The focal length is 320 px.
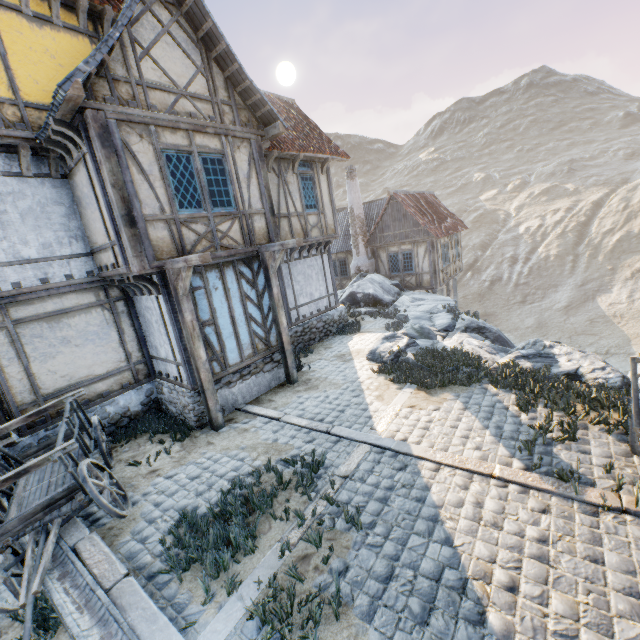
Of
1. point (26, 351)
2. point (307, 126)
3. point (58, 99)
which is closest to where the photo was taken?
point (58, 99)

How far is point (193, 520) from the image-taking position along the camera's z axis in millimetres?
5062

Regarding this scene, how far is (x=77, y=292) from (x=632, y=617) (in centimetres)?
1057

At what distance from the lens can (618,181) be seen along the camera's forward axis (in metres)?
48.0

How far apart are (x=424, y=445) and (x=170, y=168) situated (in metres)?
7.77

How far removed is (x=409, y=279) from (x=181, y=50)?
1603 cm

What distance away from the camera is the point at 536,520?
417 cm

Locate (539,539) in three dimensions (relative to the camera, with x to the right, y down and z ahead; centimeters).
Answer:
(270, 270, 393)

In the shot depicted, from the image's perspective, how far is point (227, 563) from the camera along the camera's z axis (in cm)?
422

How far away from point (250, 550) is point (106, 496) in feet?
8.74

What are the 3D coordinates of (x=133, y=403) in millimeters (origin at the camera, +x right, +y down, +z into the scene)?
(-4963, 2222, 8516)

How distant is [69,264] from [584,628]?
1048 cm

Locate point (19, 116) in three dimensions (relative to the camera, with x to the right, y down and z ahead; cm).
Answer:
(-603, -408, 642)

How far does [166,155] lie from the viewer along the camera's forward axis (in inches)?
273

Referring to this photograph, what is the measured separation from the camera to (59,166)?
7.41 metres

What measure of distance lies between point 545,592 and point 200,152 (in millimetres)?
9501

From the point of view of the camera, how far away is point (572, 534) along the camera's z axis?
154 inches

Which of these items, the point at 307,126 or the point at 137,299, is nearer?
the point at 137,299

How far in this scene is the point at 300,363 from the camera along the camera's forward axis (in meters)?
10.6

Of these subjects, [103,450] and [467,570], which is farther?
[103,450]

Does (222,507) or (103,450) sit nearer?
(222,507)

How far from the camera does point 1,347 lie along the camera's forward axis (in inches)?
262

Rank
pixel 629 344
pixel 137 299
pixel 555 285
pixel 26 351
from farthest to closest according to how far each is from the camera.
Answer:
pixel 555 285
pixel 629 344
pixel 137 299
pixel 26 351
